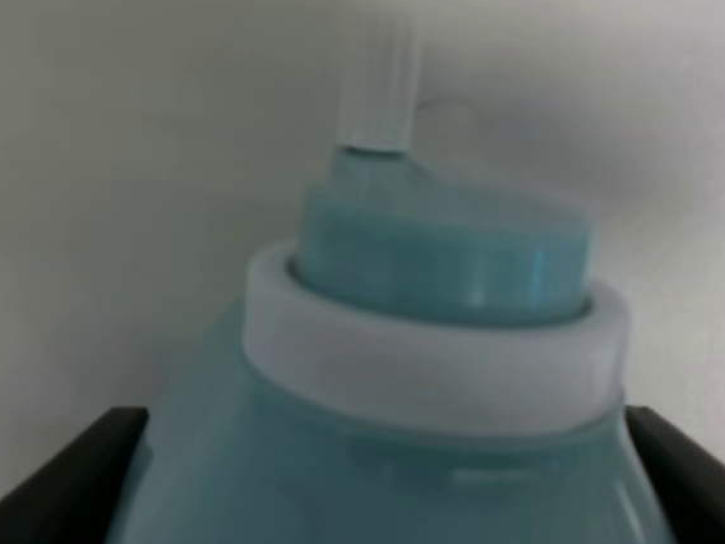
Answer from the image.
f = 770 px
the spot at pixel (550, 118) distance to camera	13.4 centimetres
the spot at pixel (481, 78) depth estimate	13.4 centimetres
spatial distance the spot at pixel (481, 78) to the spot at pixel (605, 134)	2.3 centimetres
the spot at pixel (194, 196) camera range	14.8 centimetres
